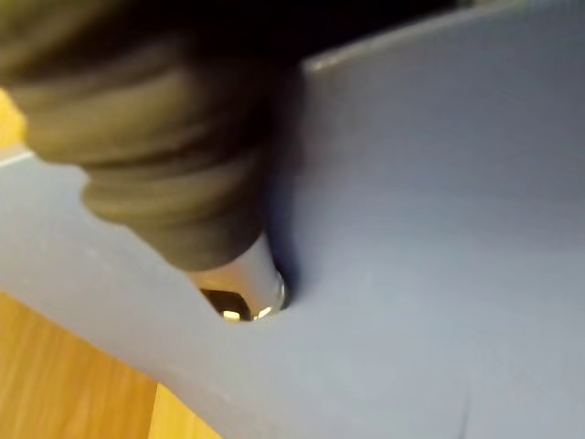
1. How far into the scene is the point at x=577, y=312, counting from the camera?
7.2 centimetres
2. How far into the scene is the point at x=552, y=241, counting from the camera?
6.3 centimetres
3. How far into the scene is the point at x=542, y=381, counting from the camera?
9.6 centimetres
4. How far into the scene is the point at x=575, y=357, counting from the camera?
8.4 centimetres
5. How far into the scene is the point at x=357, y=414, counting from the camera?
14.6 centimetres
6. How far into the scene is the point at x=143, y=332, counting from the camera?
14.2 centimetres
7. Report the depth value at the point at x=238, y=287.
8.0 centimetres
